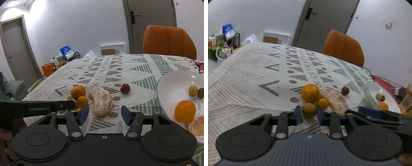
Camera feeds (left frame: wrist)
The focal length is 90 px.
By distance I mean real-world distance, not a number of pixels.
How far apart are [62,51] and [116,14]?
4.066 ft

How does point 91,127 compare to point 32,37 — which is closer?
point 91,127

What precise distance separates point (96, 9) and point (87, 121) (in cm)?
176.8

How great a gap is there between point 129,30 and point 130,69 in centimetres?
139.5

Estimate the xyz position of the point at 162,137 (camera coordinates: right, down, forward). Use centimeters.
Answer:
(3.8, 3.5, 4.7)

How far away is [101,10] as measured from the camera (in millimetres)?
1280

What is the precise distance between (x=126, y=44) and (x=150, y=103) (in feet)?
5.140

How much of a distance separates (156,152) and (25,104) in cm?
14.3

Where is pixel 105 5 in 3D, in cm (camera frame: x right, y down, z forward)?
(0.6, -133.0, 121.0)

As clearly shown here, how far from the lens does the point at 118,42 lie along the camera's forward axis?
1560 mm

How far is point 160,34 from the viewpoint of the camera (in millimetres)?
547

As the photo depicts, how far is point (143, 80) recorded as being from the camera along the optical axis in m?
0.256

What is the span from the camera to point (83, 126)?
6.74 inches

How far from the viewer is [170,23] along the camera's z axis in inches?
41.81

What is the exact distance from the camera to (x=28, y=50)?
6.139 ft

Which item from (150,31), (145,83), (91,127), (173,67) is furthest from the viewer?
(150,31)

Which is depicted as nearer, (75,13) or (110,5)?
(110,5)

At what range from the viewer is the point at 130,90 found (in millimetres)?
231

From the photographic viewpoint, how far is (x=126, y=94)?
0.739 ft

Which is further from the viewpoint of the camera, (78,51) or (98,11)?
(78,51)

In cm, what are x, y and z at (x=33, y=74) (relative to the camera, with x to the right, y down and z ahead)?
(-206.4, -27.9, 218.0)

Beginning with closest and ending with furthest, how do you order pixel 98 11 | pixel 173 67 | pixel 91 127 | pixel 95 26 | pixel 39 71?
pixel 91 127 → pixel 173 67 → pixel 98 11 → pixel 95 26 → pixel 39 71

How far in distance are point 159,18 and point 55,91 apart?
1.730m
